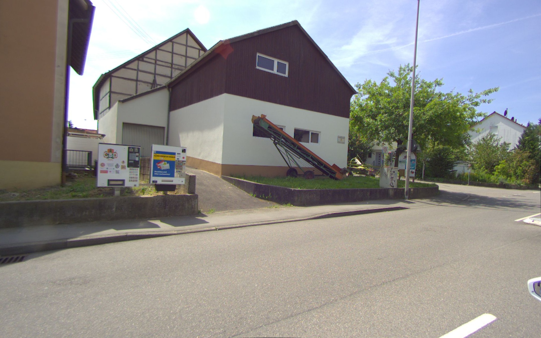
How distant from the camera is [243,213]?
8352 millimetres

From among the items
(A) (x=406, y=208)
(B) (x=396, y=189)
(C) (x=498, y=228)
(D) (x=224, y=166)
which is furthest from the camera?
(B) (x=396, y=189)

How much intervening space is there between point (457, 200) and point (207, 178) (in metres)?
12.6

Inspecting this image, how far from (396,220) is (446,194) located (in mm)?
10656

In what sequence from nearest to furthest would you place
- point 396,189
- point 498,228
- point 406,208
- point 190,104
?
point 498,228, point 406,208, point 396,189, point 190,104

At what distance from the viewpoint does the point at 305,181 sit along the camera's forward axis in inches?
462

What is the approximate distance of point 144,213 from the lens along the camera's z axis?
24.2ft

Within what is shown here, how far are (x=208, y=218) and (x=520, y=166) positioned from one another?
3524 centimetres

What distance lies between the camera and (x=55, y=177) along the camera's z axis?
8.96 meters

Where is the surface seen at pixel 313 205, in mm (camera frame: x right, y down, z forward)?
(1464, 1198, 9956)

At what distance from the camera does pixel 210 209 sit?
8.57m

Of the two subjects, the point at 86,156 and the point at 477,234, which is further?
the point at 86,156

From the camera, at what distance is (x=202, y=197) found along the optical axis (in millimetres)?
9552

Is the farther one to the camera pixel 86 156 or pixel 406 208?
pixel 86 156

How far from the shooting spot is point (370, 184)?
13.7 m

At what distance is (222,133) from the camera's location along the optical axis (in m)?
12.8

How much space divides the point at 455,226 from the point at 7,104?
13355 millimetres

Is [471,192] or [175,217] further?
[471,192]

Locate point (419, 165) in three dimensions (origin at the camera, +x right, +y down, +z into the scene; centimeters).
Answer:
(1747, -64, 3291)

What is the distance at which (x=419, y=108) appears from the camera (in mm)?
15626

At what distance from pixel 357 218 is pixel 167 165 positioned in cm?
592

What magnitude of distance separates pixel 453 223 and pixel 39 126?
42.2ft

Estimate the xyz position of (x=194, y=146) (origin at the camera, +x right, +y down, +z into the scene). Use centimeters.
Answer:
(-418, -128, 1491)
